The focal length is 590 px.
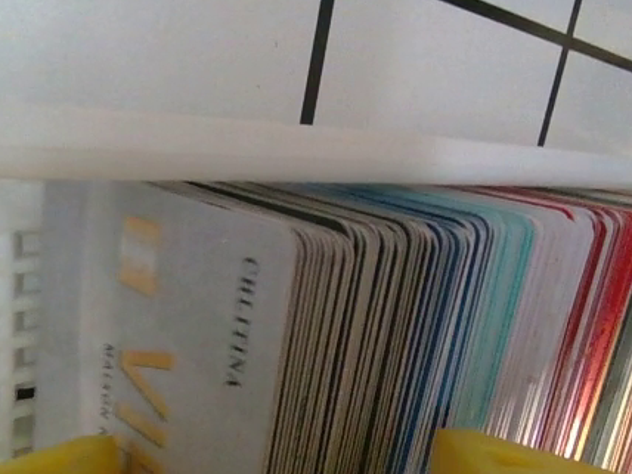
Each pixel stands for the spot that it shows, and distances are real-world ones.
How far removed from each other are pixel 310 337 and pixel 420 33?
108 mm

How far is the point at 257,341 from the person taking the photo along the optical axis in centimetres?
6.9

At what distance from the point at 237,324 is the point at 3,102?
0.061m

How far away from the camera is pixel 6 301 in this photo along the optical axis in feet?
0.343

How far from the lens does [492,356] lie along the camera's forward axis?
0.103 meters

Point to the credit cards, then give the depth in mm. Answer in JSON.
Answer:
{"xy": [423, 330], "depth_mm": 88}

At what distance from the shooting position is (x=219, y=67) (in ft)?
0.394

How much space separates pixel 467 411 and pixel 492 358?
0.033 ft

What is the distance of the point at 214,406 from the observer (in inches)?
2.87

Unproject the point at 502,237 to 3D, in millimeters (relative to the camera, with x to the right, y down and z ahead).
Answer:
(29, 0, 95)

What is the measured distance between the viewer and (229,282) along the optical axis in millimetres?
70

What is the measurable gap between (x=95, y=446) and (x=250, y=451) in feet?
0.083

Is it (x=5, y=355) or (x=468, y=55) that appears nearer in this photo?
(x=5, y=355)

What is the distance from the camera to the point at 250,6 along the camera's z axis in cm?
12.1

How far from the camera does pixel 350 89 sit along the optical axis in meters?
0.144

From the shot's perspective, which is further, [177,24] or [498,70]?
[498,70]

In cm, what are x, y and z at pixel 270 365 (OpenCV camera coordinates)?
(-0.5, 1.5, 6.9)

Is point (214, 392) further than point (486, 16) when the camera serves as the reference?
No
